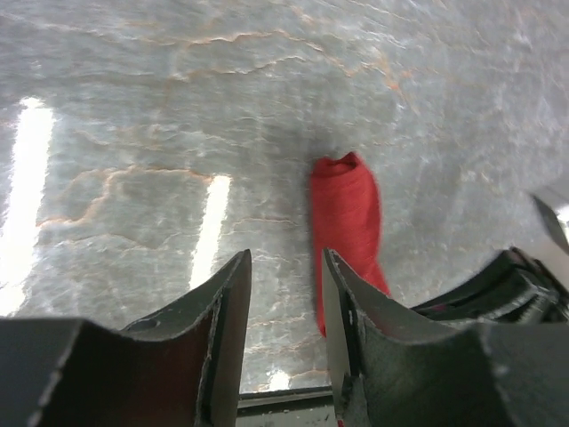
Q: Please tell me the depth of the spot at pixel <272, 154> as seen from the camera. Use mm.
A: Relative to the camera, the spot at pixel <272, 154> sits at a depth of 268 millimeters.
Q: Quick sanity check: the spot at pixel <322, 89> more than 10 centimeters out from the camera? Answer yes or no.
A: yes
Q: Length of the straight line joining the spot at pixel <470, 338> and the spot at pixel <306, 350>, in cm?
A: distance from the spot at pixel <470, 338> to the spot at pixel <306, 350> is roughly 31.9 centimeters
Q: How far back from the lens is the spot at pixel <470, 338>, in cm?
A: The z-distance from the camera to the spot at pixel <470, 338> is 3.5 centimeters.
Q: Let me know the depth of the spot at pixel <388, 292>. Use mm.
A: The spot at pixel <388, 292> appears at a camera distance of 352 millimeters.
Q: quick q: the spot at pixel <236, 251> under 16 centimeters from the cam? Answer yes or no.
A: no
